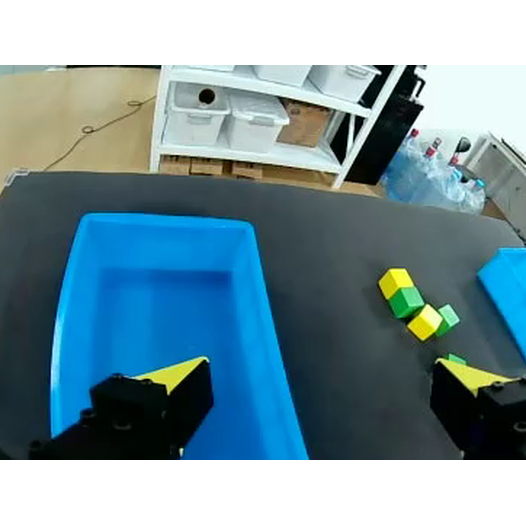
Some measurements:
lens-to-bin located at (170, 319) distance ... 11.4 inches
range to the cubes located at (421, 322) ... 13.5 inches
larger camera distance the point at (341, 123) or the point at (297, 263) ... the point at (341, 123)
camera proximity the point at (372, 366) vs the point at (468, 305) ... the point at (372, 366)
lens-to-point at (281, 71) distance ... 49.3 inches
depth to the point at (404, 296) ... 14.0 inches
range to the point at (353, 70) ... 49.4 inches
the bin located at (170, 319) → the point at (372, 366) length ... 8.7 inches
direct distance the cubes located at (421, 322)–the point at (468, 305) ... 6.2 inches
